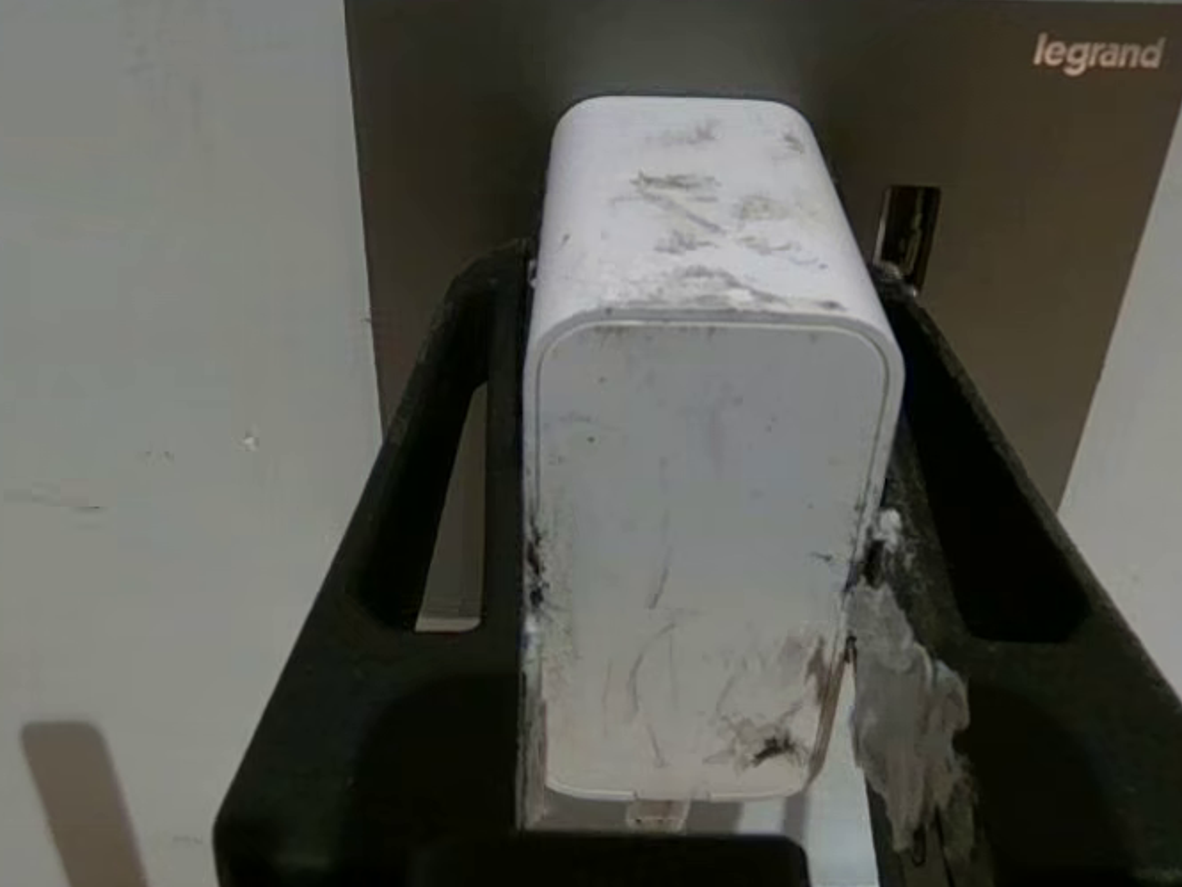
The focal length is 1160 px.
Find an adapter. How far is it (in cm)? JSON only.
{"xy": [706, 448], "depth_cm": 9.6}
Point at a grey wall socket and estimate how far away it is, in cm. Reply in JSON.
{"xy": [1035, 162], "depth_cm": 12.9}
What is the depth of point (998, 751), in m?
0.07
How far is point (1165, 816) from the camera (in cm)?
6.7
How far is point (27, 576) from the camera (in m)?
0.17
